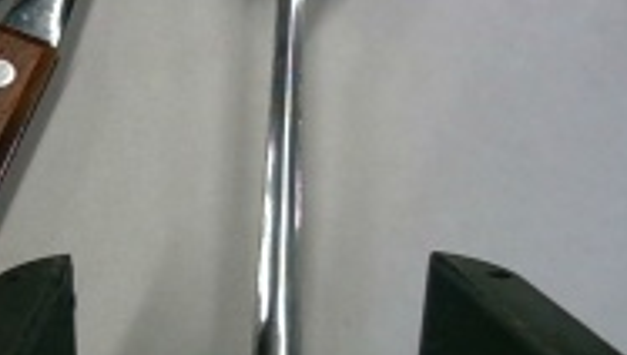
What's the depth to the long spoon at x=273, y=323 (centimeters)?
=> It's about 13.2 centimeters away.
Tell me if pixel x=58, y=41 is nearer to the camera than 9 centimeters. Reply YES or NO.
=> NO
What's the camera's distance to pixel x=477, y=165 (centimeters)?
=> I'd say 15.4 centimeters.
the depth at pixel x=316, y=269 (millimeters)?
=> 139 millimeters, roughly.
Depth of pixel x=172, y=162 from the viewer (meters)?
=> Somewhere near 0.141 meters.
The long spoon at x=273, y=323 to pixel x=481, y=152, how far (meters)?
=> roughly 0.056 meters
